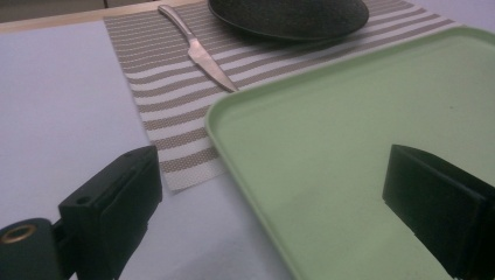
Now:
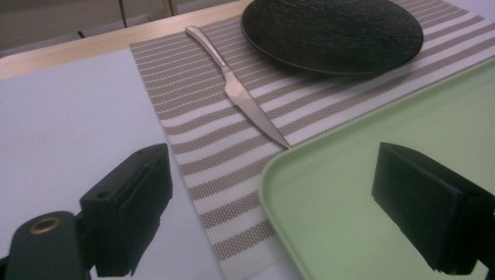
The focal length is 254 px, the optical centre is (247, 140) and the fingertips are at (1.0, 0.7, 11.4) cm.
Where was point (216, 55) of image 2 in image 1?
[183, 26]
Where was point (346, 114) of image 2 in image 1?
[296, 73]
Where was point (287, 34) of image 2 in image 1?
[251, 13]
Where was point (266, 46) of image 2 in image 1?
[230, 18]
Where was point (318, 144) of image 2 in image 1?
[266, 90]
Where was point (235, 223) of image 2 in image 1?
[183, 148]
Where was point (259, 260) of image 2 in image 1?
[201, 175]
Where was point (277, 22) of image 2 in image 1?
[243, 4]
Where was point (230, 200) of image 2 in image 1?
[182, 131]
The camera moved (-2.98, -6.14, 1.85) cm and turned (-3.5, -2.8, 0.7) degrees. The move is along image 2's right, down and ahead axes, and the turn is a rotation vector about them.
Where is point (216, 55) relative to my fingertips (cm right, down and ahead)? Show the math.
Match in image 1: (183, 26)
Lens distortion: small
Without the rotation = (183, 26) rotated by (3.5, 2.8, -0.7) degrees = (193, 9)
Parallax in y = 9 − 55 = -46 px
Pixels from centre = 9 − 140 = -131 px
Depth = (focal length × move down − pixels from centre × move ahead) ÷ parallax = (254 × (-6.14) − (-131) × 1.85) ÷ (-46) = (-1559.56 − (-242.35)) ÷ (-46) = -1317.21 ÷ (-46) = 28.6 cm
Right of the camera = (x − centre x) × depth ÷ focal length = (216 − 247) × 28.6 ÷ 254 = -3.5 cm
Down from the camera = (y − centre y) × depth ÷ focal length = (55 − 140) × 28.6 ÷ 254 = -9.6 cm
Offset = (right, down, depth) − fingertips = (-3.5, -9.6, 28.6) − (1.0, 0.7, 11.4) = (-4.5, -10.3, 17.2) cm
Between the fingers? no
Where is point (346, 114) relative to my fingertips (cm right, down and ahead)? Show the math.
Match in image 1: (296, 73)
Lens distortion: small
Without the rotation = (296, 73) rotated by (3.5, 2.8, -0.7) degrees = (309, 55)
Parallax in y = 55 − 114 = -59 px
Pixels from centre = 55 − 140 = -85 px
Depth = (focal length × move down − pixels from centre × move ahead) ÷ parallax = (254 × (-6.14) − (-85) × 1.85) ÷ (-59) = (-1559.56 − (-157.25)) ÷ (-59) = -1402.31 ÷ (-59) = 23.8 cm
Right of the camera = (x − centre x) × depth ÷ focal length = (346 − 247) × 23.8 ÷ 254 = 9.3 cm
Down from the camera = (y − centre y) × depth ÷ focal length = (114 − 140) × 23.8 ÷ 254 = -2.4 cm
Offset = (right, down, depth) − fingertips = (9.3, -2.4, 23.8) − (1.0, 0.7, 11.4) = (8.3, -3.1, 12.4) cm
Between the fingers? no
